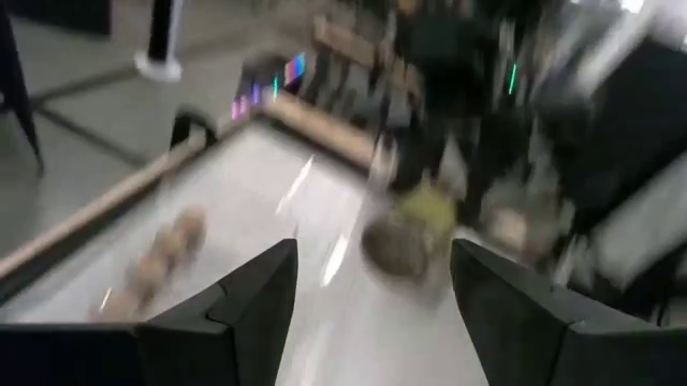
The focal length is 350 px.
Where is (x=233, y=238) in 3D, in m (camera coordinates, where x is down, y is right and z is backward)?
(0.063, -0.168, -0.518)

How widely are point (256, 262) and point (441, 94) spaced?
0.730 ft

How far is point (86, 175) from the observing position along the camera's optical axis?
5.121 ft

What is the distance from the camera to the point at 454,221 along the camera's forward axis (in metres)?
0.241

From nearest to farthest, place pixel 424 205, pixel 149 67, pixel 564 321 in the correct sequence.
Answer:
1. pixel 564 321
2. pixel 424 205
3. pixel 149 67

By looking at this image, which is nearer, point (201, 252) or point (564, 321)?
point (564, 321)

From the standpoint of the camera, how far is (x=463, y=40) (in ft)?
0.722

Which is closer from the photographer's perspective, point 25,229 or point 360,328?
point 360,328

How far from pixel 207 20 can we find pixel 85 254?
150.45 inches

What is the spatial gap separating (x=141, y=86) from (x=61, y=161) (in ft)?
2.869

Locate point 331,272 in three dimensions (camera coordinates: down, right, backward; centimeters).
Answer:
(12.1, -2.3, -54.9)

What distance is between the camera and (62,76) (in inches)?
78.37

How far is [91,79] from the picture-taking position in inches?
82.18

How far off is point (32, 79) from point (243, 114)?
1.899m

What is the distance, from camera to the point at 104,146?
1.737 m

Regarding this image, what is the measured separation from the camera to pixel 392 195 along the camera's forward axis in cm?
79.0

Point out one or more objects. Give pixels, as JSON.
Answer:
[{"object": "jar", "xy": [402, 240]}]

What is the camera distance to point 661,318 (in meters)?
0.745
